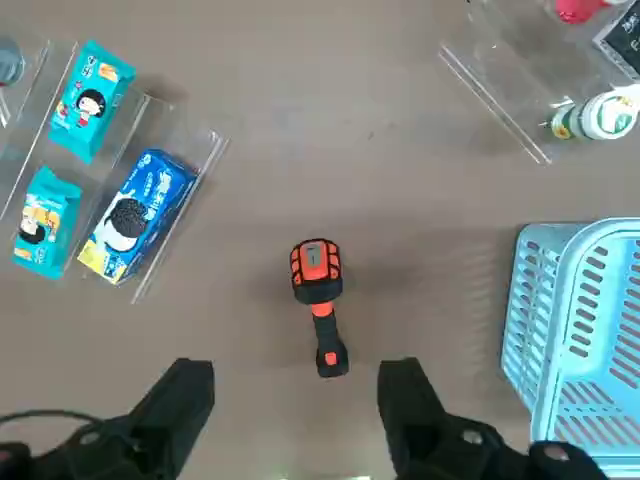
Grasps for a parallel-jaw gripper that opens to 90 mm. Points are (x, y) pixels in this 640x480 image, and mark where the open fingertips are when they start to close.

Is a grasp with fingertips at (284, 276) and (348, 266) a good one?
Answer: Yes

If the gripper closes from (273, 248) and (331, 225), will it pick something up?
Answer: No

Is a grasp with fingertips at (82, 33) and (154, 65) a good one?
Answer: No

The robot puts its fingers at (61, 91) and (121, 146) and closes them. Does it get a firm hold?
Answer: Yes

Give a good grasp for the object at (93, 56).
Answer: [[67, 78], [131, 127]]

